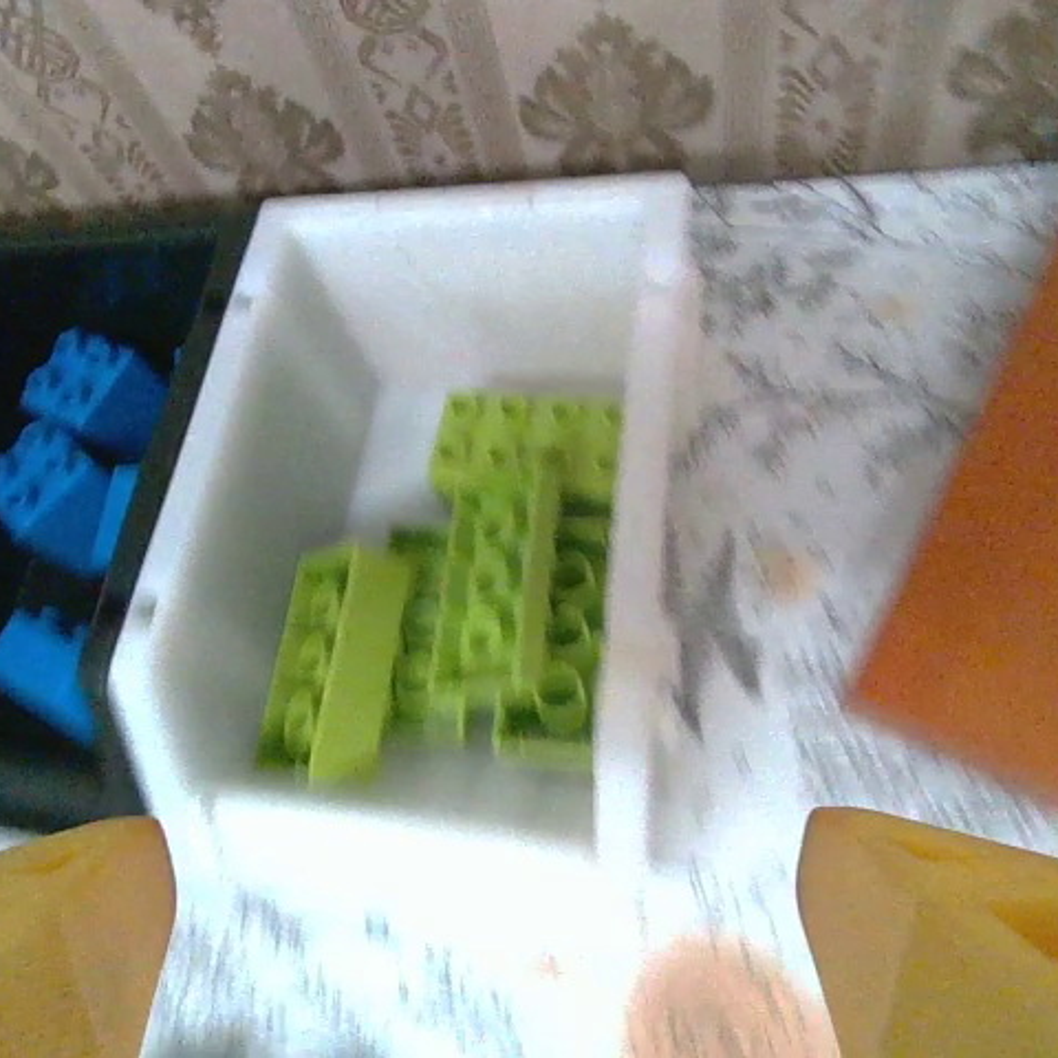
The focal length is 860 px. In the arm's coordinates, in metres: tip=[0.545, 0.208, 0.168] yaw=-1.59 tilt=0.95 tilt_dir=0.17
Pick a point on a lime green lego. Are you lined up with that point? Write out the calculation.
Lime green lego: at (329, 695)
Spot straight below the gripper: (608, 914)
Error right in the picture: about -0.066 m
Error up in the picture: about 0.054 m
Picture right, in the arm's axes = (cos(yaw), sin(yaw)) = (cos(-1.59), sin(-1.59)) = (-0.019, -1.000)
Picture up, in the arm's axes = (-sin(yaw), cos(yaw)) = (1.000, -0.019)
Move = error right * picture right + error up * picture up = -0.066 * (-0.019, -1.000) + 0.054 * (1.000, -0.019) = (0.055, 0.065) m
Goal = tip + move = (0.545, 0.208) + (0.055, 0.065) = (0.600, 0.273) m
Length of the move = sqrt(0.055^2 + 0.065^2) = 0.085 m
Lined up (within 0.02 m)? 0.085 >= 0.02, so no
